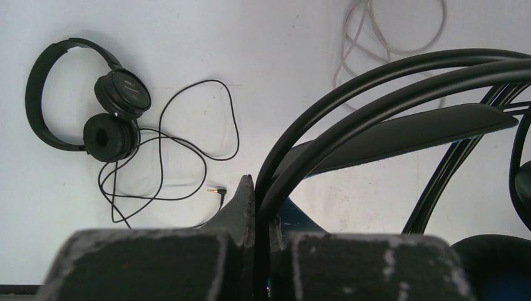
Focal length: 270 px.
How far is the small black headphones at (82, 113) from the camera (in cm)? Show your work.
Actual size ≈ 15.3 cm
Edge pixels: (71, 150), (102, 48)
Size in pixels = √((102 - 71)² + (150 - 48)²) = 107 px
Depth = focal length × actual size / size in pixels = 270 × 15.3 / 107 = 38.6 cm
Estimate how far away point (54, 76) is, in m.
0.40
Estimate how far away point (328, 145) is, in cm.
9.1
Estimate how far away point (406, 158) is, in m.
0.42
